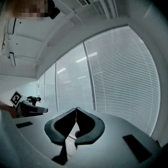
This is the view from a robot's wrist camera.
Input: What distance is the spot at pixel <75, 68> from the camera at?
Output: Roughly 1.028 metres
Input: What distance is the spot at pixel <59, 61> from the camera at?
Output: Roughly 1.354 metres
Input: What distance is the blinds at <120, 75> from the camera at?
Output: Roughly 0.644 metres
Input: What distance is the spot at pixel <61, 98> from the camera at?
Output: Roughly 1.207 metres
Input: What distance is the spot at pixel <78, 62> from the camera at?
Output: Roughly 0.999 metres
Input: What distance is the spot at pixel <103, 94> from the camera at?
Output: Roughly 0.749 metres
